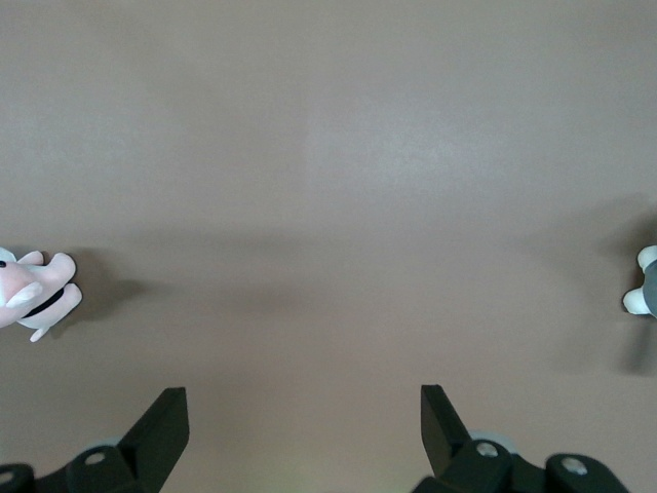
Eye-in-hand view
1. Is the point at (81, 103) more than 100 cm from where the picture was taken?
Nope
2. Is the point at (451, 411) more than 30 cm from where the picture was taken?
Nope
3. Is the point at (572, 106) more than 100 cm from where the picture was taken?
Nope
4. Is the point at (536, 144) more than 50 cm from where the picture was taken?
Yep
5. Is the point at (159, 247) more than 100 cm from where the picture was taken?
Nope
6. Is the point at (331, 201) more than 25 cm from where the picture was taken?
Yep
